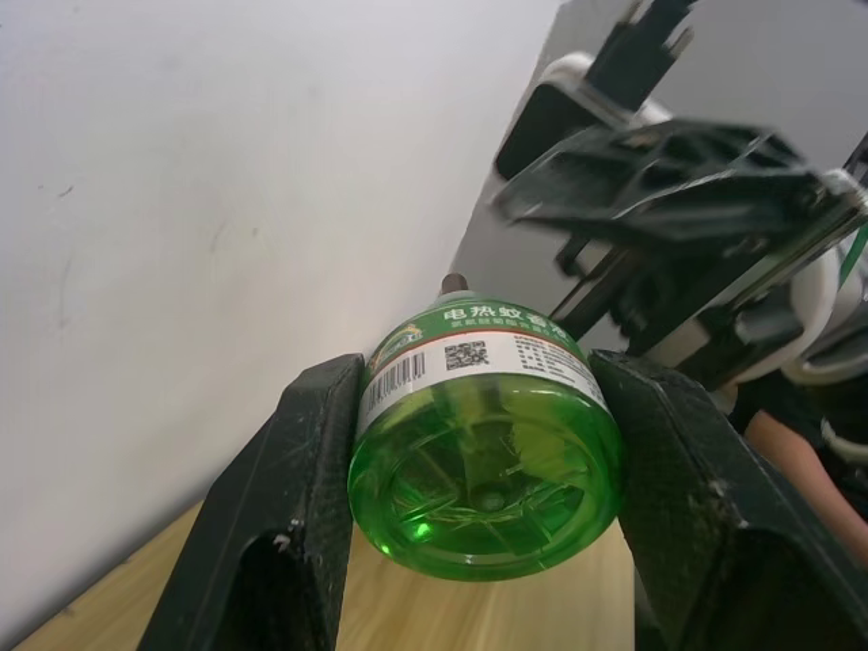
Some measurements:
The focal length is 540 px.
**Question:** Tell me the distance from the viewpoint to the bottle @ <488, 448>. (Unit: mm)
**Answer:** 76 millimetres

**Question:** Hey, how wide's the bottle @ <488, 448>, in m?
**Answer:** 0.039 metres

